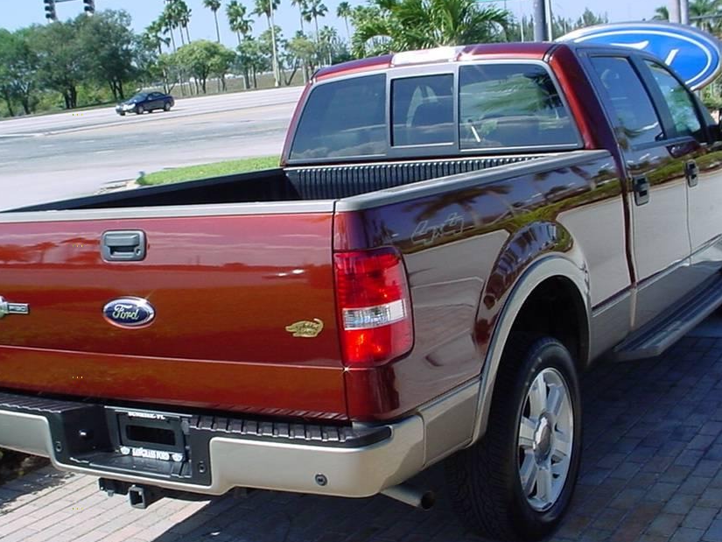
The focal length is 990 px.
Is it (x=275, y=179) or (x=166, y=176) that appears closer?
(x=275, y=179)

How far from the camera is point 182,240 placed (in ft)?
10.7

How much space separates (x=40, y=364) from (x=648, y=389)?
3.55m

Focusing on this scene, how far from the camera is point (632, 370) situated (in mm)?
6149

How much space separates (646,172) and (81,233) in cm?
279

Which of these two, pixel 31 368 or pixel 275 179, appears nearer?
pixel 31 368

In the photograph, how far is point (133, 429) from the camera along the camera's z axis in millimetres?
3560

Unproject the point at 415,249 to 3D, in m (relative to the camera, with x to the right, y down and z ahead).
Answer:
(0.17, -0.07, 3.18)

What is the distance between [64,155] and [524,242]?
29.5 m

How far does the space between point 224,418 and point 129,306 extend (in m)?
0.51

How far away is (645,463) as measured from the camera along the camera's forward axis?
15.3 feet

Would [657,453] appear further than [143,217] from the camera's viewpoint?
Yes

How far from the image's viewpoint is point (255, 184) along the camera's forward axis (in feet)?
18.1

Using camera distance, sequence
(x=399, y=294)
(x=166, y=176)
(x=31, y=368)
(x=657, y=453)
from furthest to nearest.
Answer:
(x=166, y=176)
(x=657, y=453)
(x=31, y=368)
(x=399, y=294)

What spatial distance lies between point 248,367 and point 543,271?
1.28 meters

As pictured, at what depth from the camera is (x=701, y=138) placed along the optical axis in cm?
587

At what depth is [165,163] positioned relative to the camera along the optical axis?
24034 mm

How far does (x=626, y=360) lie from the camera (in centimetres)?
487

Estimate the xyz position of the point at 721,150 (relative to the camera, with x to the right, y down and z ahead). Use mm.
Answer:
(2187, -733, 6042)

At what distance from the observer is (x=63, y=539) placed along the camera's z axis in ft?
14.4

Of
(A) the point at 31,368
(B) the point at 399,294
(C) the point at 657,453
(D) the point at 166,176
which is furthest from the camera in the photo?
(D) the point at 166,176

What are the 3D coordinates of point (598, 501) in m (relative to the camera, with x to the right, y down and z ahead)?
(1.03, 1.00, 4.31)

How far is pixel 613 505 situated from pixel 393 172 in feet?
6.57
